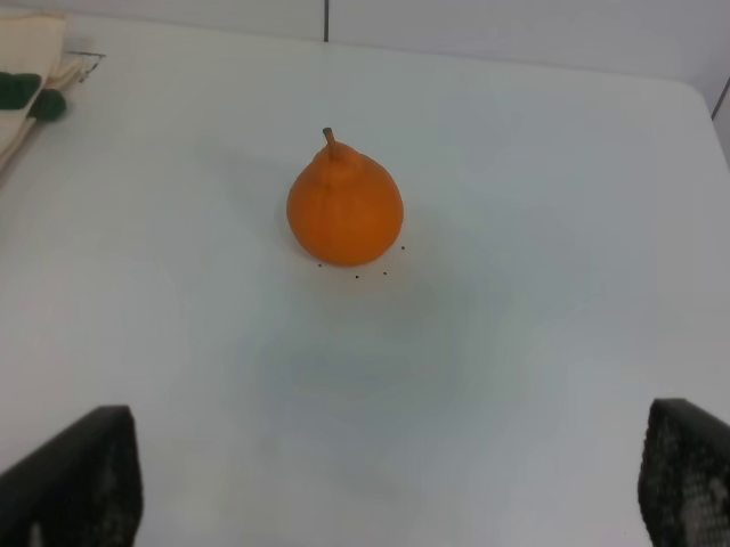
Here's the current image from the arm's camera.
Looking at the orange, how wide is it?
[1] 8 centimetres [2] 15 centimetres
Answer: [1] 8 centimetres
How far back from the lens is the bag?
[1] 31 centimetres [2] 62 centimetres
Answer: [2] 62 centimetres
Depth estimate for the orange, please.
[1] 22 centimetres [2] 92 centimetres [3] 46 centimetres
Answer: [3] 46 centimetres
